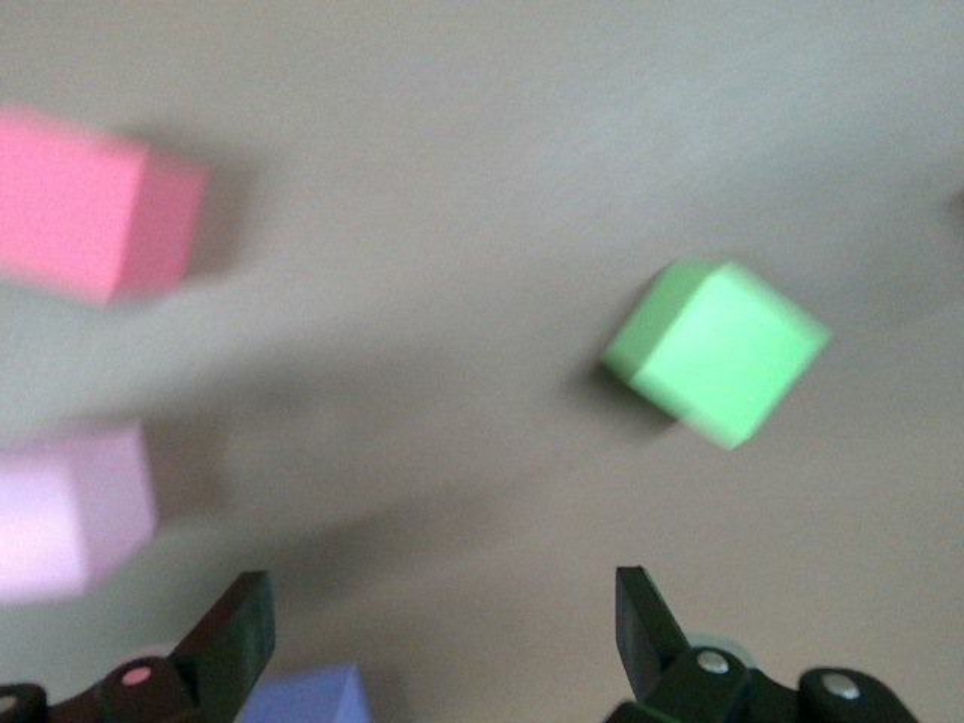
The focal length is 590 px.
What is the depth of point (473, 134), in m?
0.294
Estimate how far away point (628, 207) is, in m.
0.302
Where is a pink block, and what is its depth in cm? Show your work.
Pixel: (79, 512)
Opposite edges: (57, 439), (84, 590)
Apparent size = √((84 - 57)² + (590 - 439)²) = 153 px
Physical size ≈ 7.6 cm
Depth = focal length · physical size / apparent size = 590 · 7.6 / 153 = 29.3 cm
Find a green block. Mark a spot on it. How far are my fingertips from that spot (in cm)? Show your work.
Where the fingertips would meet: at (447, 576), depth ≈ 16.4 cm
Green block: at (714, 347), depth ≈ 25.1 cm
Forward = object depth - fingertip depth = 25.1 - 16.4 = 8.7 cm
Right of the fingertips ≈ 11.0 cm
Down from the fingertips ≈ -6.7 cm
Straight-line distance = √(forward² + right² + down²) = √(8.7² + 11.0² + (-6.7)²) = 15.5 cm
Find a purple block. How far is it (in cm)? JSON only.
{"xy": [326, 693], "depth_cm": 31.7}
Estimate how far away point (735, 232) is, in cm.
30.5
